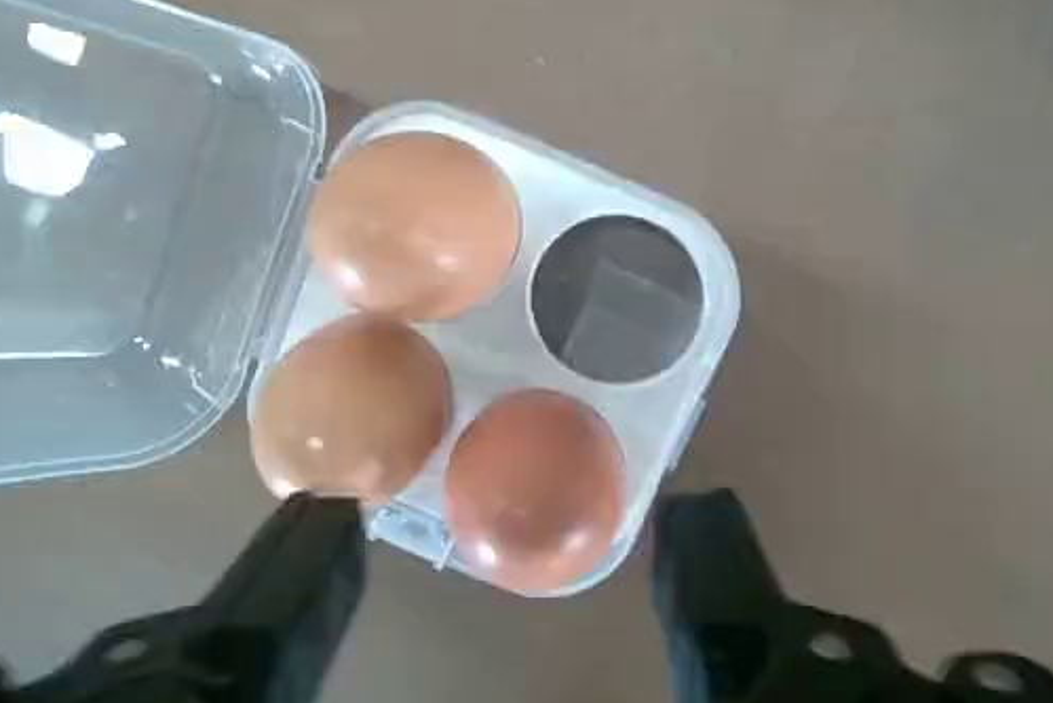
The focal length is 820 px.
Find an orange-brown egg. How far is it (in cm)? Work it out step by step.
Pixel: (355, 400)
Opposite edges: (257, 400), (447, 413)
Apparent size = √((447 - 257)² + (413 - 400)²) = 190 px
Physical size ≈ 4.3 cm
Distance = focal length · physical size / apparent size = 820 · 4.3 / 190 = 18.6 cm
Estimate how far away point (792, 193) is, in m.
0.217
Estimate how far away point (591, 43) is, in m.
0.217
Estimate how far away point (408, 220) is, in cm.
17.0
